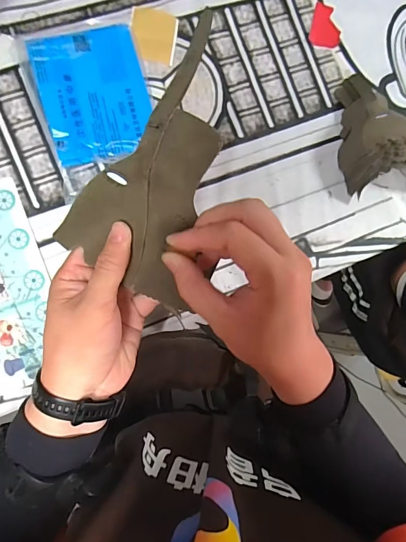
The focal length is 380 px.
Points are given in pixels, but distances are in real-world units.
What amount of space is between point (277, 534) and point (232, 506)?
37 mm

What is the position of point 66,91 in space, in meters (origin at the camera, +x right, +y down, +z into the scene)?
(-0.276, -0.361, 0.791)

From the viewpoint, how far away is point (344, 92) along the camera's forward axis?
0.888 metres

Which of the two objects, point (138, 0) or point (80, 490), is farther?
point (138, 0)

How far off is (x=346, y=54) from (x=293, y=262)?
2.853 feet

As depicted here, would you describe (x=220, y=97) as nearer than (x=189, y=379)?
No

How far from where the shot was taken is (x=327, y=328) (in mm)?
1587

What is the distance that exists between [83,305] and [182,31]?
0.802 metres

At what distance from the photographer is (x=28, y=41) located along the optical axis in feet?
2.629

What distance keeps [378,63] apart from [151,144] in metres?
0.856

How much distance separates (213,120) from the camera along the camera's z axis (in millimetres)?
843

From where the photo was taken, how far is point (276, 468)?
1.126ft

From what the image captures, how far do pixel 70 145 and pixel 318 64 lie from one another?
0.582m

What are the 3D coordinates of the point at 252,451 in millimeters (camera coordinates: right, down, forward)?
(48, 175, 356)

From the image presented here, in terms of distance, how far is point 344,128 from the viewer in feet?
2.890

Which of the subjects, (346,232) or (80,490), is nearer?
(80,490)

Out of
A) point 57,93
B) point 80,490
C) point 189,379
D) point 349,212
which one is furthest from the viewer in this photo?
point 349,212

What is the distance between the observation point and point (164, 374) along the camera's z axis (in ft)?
1.539

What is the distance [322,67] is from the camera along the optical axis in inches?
35.26

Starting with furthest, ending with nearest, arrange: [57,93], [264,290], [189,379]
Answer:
[57,93], [189,379], [264,290]

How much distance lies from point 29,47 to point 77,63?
9.2cm

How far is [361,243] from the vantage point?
0.877m

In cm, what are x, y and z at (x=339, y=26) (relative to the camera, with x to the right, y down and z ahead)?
(31.9, -56.6, 92.3)
